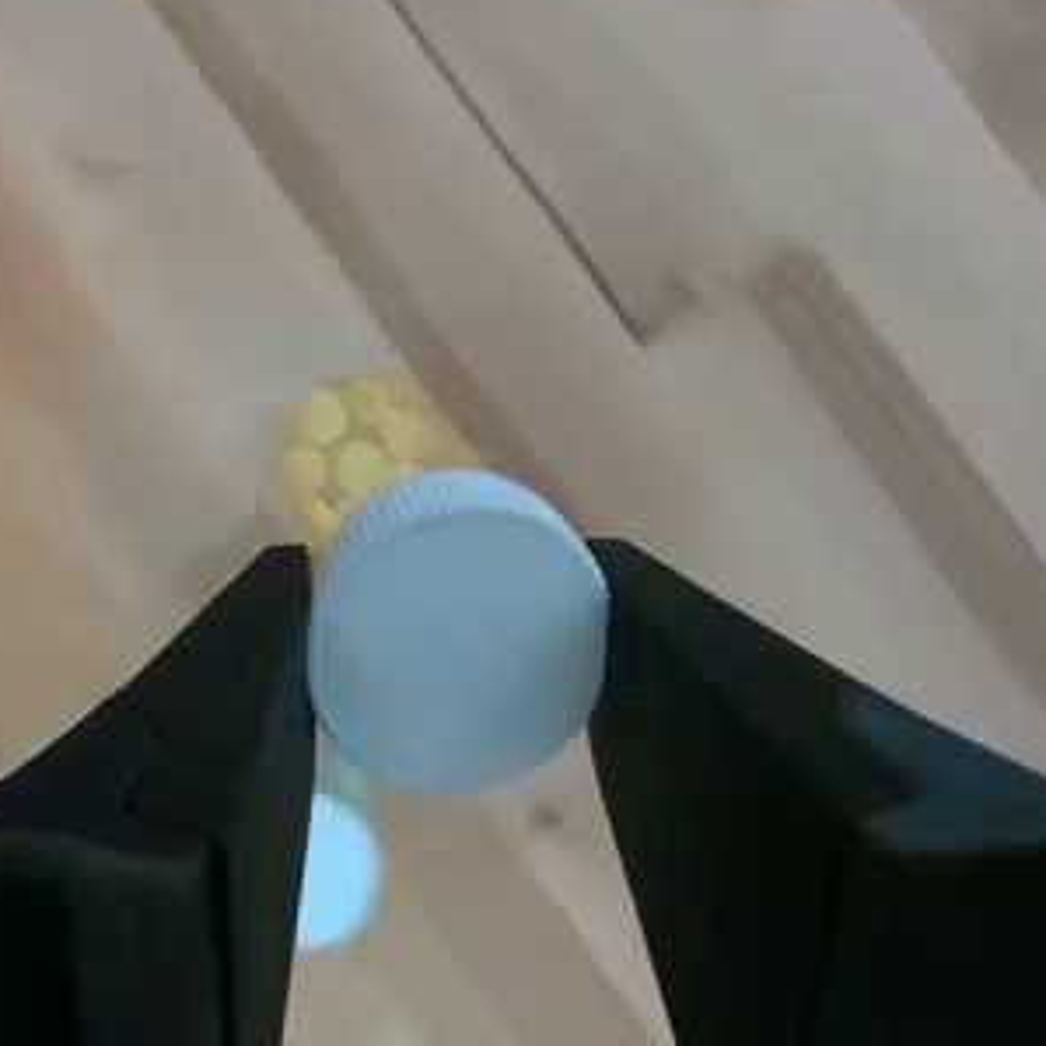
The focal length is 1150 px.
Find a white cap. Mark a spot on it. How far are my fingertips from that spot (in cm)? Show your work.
Where the fingertips would meet: at (474, 602), depth ≈ 10.9 cm
White cap: at (456, 645), depth ≈ 9.7 cm
Forward = object depth - fingertip depth = 9.7 - 10.9 = -1.2 cm
Right of the fingertips ≈ -0.3 cm
Down from the fingertips ≈ 0.2 cm
Straight-line distance = sqrt(forward^2 + right^2 + down^2) = sqrt((-1.2)^2 + (-0.3)^2 + 0.2^2) = 1.3 cm
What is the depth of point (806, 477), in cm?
24.9
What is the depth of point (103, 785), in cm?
6.4
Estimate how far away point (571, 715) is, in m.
0.099
